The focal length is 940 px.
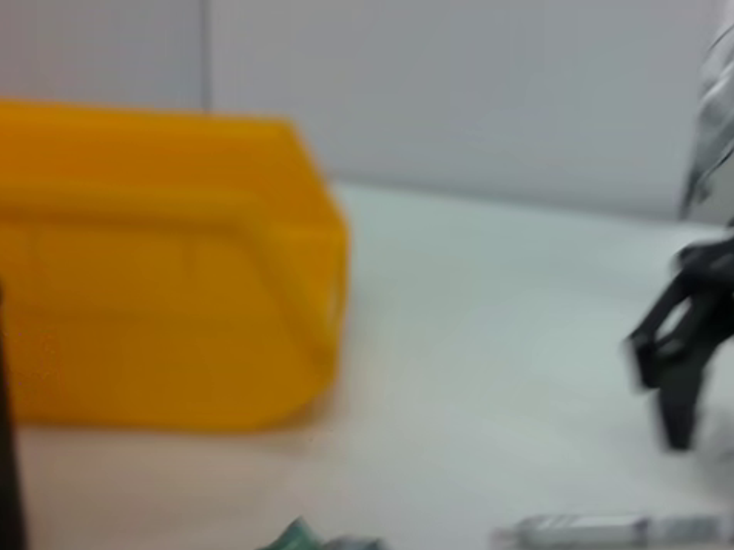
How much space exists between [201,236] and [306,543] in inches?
5.20

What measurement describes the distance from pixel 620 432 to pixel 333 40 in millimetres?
445

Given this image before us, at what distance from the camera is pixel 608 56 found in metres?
0.73

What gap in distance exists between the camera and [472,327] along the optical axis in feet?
1.80

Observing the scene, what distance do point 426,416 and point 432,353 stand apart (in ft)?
0.22

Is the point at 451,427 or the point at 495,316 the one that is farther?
the point at 495,316

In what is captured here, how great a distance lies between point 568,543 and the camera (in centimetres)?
36.1

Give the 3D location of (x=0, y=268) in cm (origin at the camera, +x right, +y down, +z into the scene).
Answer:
(-15.1, -0.3, 38.5)

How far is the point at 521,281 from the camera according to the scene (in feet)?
2.04

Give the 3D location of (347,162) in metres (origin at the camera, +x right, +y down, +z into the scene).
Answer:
(-0.017, -0.098, 0.812)

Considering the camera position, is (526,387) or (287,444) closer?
(287,444)

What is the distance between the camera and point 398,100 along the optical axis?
78.1 cm

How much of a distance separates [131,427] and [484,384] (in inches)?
7.03

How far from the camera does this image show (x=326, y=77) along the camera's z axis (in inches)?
30.97

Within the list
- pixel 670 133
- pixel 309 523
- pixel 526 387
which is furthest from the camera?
pixel 670 133

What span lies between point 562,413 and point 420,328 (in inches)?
4.33

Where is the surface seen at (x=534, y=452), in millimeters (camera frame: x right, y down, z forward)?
(76, 80, 427)

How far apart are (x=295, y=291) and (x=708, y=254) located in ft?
0.54

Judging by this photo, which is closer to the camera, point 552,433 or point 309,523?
point 309,523

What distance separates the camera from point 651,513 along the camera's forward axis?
0.39 metres

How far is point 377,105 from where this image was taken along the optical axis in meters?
0.79

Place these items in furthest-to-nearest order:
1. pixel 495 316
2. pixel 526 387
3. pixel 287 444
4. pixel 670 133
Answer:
pixel 670 133, pixel 495 316, pixel 526 387, pixel 287 444

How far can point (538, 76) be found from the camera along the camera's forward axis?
0.75 meters
